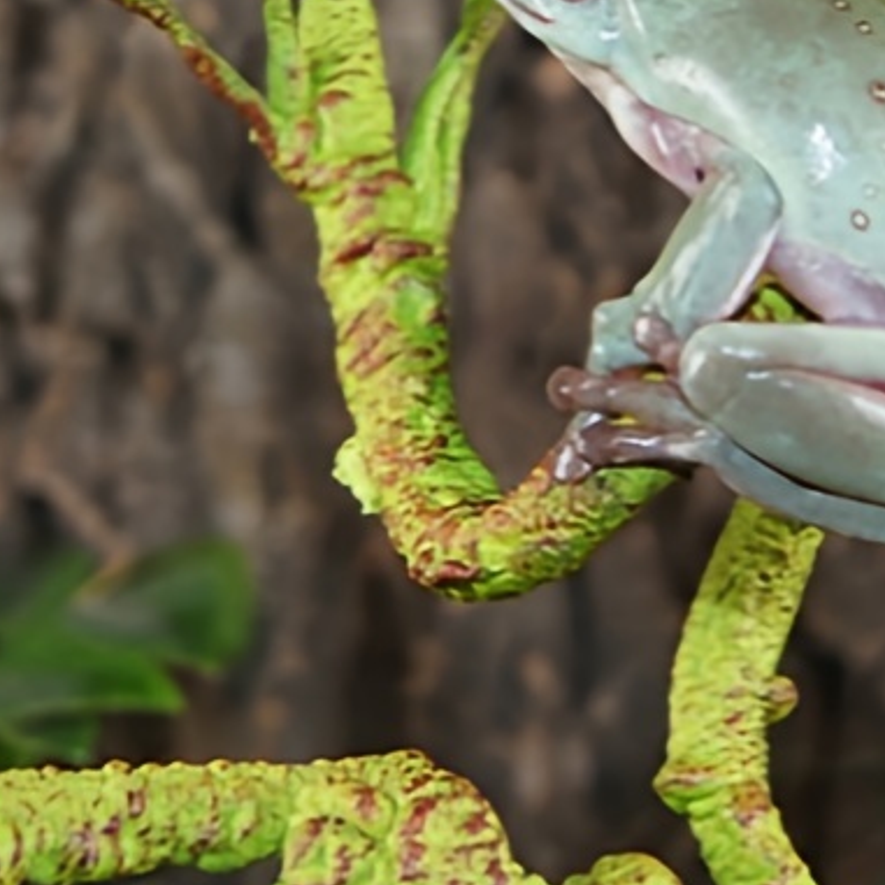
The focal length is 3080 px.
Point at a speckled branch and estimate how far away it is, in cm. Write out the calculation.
Location: (414, 342)
Endpoints: (303, 8), (507, 593)
Apparent size = sqrt((507 - 303)^2 + (593 - 8)^2) = 620 px
Physical size: about 5.7 cm
Depth = focal length * physical size / apparent size = 3080 * 5.7 / 620 = 28.3 cm
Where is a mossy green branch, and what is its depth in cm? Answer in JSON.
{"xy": [739, 767], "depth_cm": 28.2}
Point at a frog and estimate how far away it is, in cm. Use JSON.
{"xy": [793, 205], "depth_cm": 26.5}
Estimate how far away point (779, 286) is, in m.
0.272
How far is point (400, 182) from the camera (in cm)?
29.5
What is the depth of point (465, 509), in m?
0.272
